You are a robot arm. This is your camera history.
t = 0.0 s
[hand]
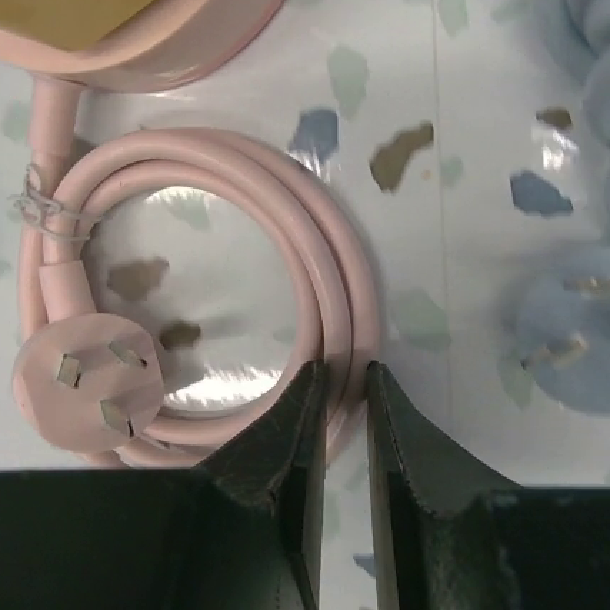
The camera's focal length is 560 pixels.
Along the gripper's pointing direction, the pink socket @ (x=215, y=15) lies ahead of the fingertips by 3.9 centimetres.
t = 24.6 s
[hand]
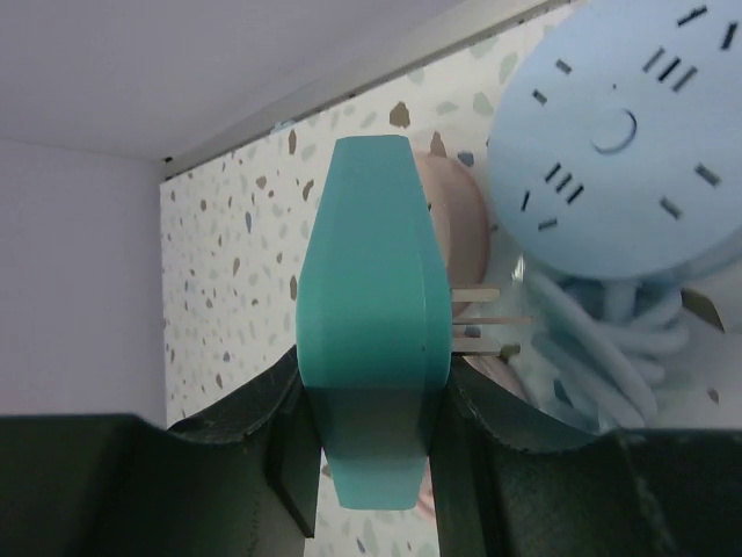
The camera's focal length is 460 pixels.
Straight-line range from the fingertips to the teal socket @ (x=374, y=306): 6.2 centimetres.
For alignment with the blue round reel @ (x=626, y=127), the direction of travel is right.
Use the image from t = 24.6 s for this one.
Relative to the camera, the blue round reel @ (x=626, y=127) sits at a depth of 14.8 centimetres.
